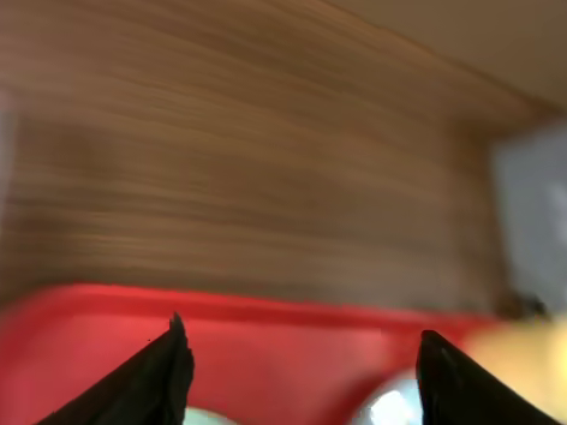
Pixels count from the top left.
How far does the camera sit from the red tray @ (279,331)? -> about 10.3 inches
what depth is the surface at (138,217) at -> about 9.7 inches
the surface at (333,90) further from lens than the cup @ (555,354) -> yes
Give the 3D distance separating the cup @ (555,354) and the red tray @ (279,331). -> about 7.5 inches
Which one is deeper in the image, the surface at (264,186) or the surface at (77,109)? -> the surface at (264,186)
The surface at (500,21) closer than the surface at (37,41)? -> no
